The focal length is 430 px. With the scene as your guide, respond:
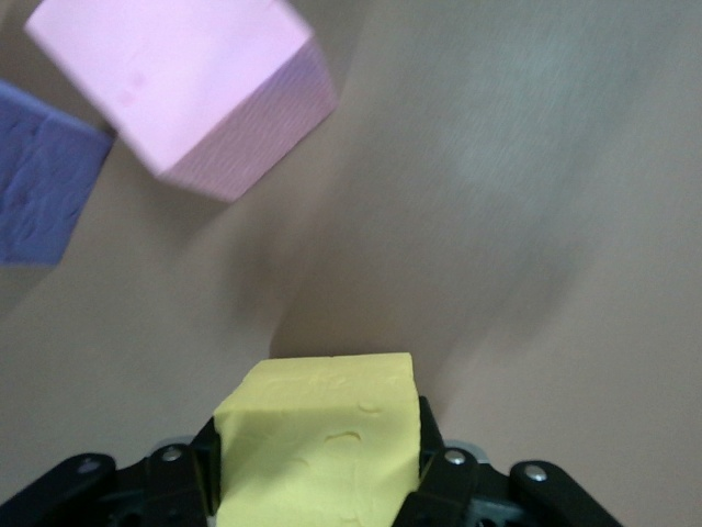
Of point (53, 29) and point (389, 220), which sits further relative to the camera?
point (389, 220)

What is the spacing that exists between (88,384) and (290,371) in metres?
0.103

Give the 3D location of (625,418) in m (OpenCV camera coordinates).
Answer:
(0.115, 0.064, 0.179)

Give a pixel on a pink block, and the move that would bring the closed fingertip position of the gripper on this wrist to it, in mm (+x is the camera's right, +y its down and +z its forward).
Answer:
(188, 88), offset (-38, -115, -41)

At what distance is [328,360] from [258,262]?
5.2 centimetres

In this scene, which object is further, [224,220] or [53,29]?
[224,220]

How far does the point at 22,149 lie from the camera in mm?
149

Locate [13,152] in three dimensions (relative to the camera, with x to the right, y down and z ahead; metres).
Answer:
(-0.118, -0.040, 0.146)

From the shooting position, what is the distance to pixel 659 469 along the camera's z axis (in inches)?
7.06

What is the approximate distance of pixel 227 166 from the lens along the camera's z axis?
0.151 meters

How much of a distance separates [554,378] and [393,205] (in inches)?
3.96

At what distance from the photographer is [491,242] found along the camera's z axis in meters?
0.179

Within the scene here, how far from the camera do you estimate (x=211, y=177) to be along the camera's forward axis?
149 millimetres

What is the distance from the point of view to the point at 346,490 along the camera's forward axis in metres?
0.122

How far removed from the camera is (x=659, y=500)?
0.180m

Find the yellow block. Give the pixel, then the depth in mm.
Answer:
(317, 438), 124 mm

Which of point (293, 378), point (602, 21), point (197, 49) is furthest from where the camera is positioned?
point (602, 21)

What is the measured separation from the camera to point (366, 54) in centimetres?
17.9

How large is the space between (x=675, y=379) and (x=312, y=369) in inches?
5.99

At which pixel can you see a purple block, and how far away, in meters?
(44,188), 0.165 meters
